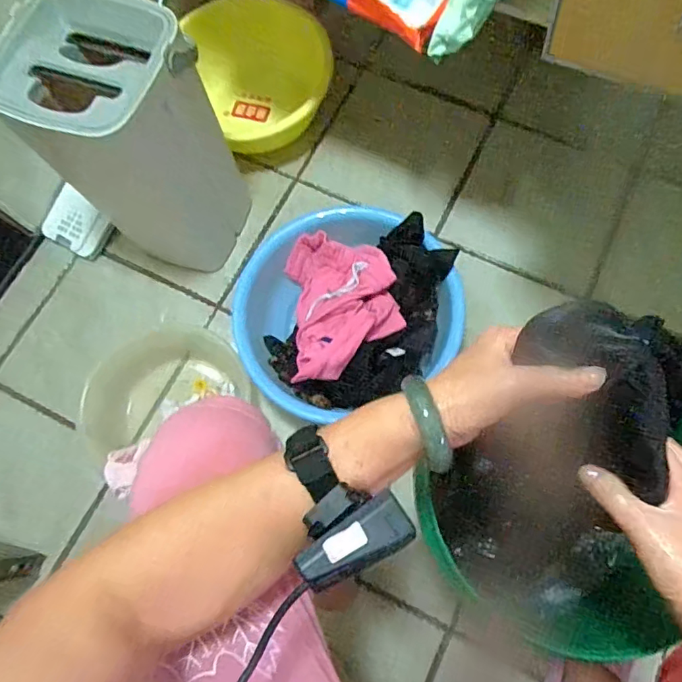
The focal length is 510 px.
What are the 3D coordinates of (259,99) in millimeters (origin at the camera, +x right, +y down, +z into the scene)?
(-163, -492, 1084)

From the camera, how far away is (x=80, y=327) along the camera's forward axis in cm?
96.4

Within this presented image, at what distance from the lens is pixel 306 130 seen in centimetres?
101.5

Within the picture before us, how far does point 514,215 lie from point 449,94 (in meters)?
0.276

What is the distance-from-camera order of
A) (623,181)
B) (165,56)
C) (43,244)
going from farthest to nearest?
1. (43,244)
2. (623,181)
3. (165,56)

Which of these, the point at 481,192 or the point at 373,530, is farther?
the point at 481,192

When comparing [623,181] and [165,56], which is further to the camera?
[623,181]

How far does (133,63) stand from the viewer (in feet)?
2.148

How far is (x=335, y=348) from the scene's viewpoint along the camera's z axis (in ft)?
2.494

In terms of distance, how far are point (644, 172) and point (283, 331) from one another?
693mm

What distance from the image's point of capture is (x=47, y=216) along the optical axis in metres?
0.975

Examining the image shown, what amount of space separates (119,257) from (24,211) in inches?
6.49

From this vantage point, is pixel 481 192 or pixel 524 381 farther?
pixel 481 192

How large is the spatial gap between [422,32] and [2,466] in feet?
3.092

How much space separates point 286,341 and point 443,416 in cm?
58.8

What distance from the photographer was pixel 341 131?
103.1 cm

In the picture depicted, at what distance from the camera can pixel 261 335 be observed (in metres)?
0.852

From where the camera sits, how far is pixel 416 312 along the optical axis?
0.833 m

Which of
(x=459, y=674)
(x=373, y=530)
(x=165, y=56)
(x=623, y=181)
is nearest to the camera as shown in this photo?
(x=373, y=530)

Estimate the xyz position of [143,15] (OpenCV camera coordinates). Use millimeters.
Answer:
(-232, -387, 646)

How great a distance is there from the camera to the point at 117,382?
0.890 meters

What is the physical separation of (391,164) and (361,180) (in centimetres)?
6.9

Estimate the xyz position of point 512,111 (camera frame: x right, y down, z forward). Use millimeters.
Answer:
(330, -438, 968)
